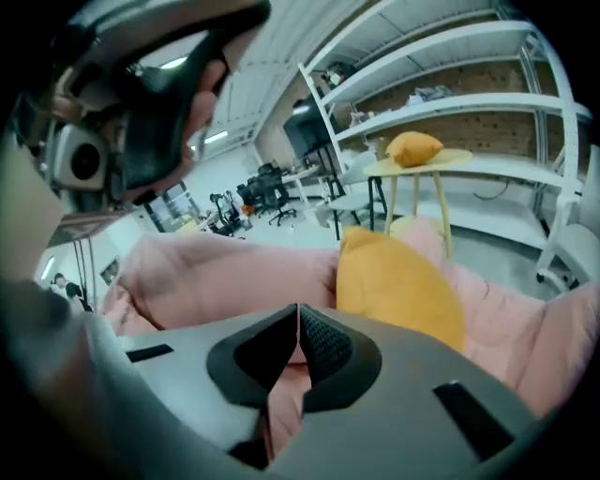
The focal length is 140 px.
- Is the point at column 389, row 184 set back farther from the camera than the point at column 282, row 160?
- No
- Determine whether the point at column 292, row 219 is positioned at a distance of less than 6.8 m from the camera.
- Yes
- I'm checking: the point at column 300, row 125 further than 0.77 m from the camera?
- Yes
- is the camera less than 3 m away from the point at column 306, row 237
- Yes
